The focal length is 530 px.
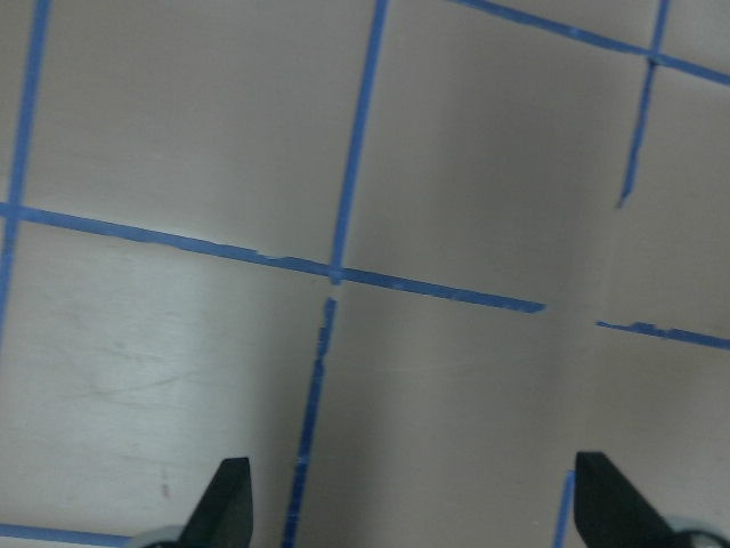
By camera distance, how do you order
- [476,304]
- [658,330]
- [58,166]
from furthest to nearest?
[658,330] → [476,304] → [58,166]

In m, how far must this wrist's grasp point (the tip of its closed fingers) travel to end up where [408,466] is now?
0.311

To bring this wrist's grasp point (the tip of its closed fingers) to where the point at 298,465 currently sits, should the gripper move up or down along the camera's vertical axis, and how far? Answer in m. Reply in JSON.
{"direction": "down", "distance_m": 0.098}

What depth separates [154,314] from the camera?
409 millimetres

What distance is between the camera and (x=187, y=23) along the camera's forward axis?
0.399m

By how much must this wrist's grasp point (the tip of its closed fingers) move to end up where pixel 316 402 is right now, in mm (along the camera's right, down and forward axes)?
(-55, 46, 275)

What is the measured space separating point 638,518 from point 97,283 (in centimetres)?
39.3

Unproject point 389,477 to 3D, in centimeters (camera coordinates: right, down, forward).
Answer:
(1.8, 17.1, 45.0)

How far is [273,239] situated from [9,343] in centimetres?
20.9

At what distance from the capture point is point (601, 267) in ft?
1.548

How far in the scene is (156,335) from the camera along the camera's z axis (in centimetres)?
41.0

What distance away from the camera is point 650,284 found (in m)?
0.481

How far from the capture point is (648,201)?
47.6 centimetres

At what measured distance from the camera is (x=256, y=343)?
0.423m

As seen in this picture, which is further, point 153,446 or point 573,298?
point 573,298

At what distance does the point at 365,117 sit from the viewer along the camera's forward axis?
16.83 inches

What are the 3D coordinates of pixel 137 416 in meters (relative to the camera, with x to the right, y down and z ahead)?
(-0.180, 0.109, 0.412)

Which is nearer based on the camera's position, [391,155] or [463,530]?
[391,155]

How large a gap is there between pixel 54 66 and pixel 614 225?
47.0cm

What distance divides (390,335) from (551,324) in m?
0.145

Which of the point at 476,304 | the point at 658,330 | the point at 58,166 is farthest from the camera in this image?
the point at 658,330

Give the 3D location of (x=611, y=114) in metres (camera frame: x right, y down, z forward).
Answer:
(0.214, -0.142, 0.465)

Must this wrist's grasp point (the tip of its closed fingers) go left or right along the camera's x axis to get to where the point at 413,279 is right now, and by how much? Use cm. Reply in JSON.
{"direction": "right", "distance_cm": 2.5}

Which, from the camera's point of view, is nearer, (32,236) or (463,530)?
(32,236)

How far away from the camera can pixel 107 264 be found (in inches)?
15.78

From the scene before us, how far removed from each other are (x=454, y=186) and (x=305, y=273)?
0.144 metres

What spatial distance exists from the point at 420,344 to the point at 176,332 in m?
0.197
